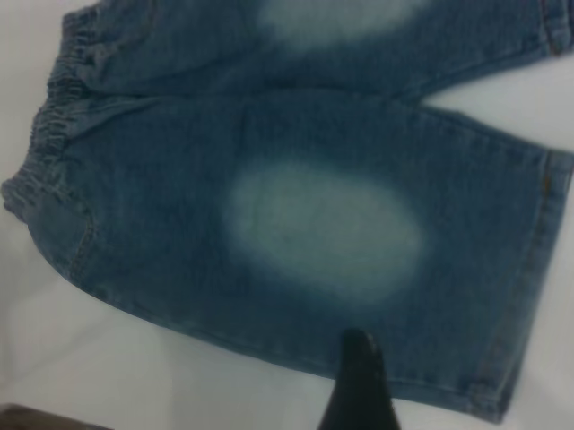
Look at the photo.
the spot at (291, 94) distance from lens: 447mm
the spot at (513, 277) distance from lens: 358mm
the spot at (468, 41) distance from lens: 416mm
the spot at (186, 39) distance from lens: 525mm
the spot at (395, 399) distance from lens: 375mm
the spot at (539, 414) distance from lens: 339mm
